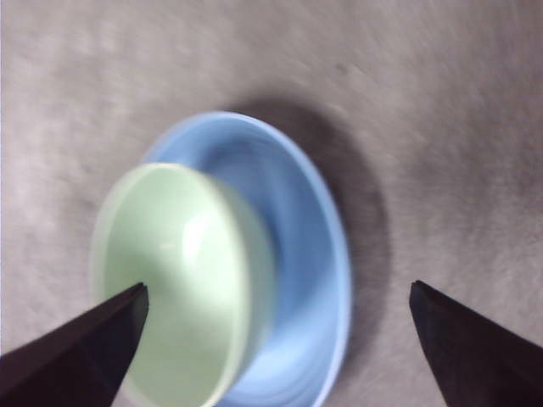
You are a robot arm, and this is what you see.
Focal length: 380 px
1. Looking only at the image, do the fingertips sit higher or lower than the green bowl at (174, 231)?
The fingertips are lower in the image.
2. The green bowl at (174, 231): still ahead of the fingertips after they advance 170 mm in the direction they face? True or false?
false
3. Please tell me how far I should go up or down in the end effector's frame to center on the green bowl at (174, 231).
It's 41 mm down.
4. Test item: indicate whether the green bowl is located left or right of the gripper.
Going by the photo, left.
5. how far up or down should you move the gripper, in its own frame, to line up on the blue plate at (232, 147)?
Go 14 mm up.
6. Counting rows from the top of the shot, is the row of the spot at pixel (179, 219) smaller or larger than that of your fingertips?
The row number is smaller for the spot at pixel (179, 219).
